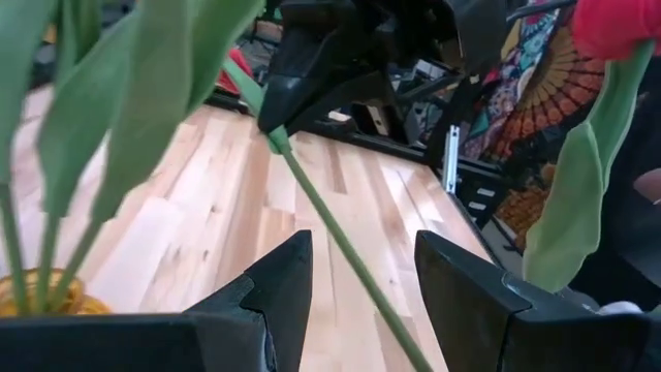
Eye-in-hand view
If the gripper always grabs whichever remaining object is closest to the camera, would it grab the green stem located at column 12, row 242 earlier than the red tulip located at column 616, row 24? No.
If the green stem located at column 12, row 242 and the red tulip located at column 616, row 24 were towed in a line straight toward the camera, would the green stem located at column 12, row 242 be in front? No.
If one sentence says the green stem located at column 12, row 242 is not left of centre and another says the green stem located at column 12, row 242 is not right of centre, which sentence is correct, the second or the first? The second.
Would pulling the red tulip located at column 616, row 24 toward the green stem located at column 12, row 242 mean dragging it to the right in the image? No.
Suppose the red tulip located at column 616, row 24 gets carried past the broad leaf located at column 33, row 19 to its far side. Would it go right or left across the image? Left.
